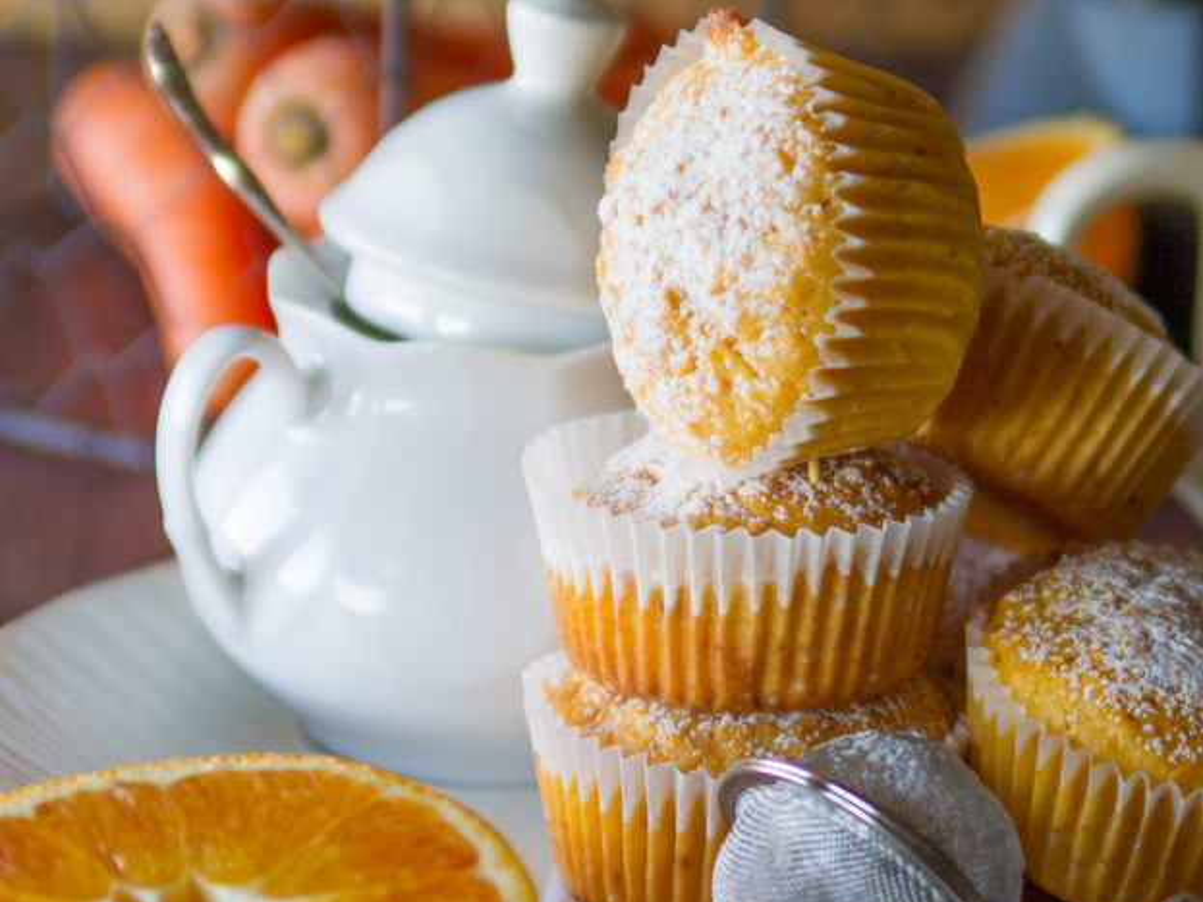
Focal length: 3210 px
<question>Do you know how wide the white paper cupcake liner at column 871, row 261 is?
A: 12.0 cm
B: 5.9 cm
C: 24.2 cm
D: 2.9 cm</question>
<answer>B</answer>
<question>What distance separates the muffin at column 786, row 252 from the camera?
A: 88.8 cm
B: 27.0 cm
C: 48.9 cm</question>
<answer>C</answer>
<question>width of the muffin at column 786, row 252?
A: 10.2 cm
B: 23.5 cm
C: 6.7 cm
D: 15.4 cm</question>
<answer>C</answer>
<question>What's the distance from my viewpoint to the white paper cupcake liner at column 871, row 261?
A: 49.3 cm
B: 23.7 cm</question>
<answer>A</answer>
